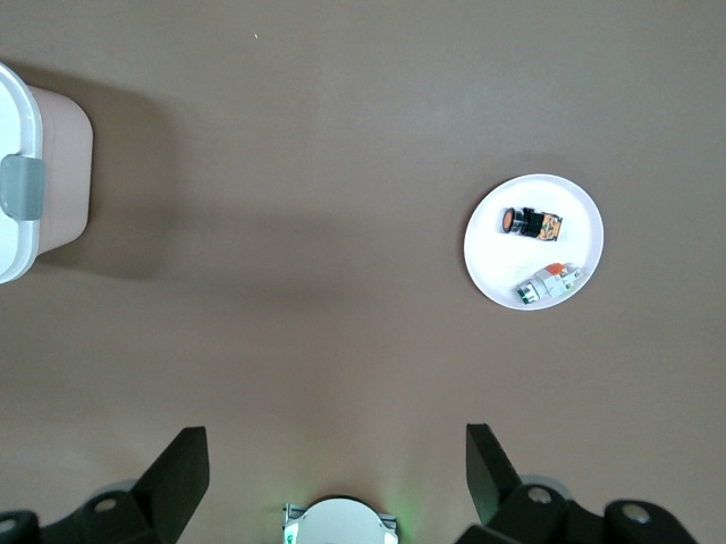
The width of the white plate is 7.3 in.
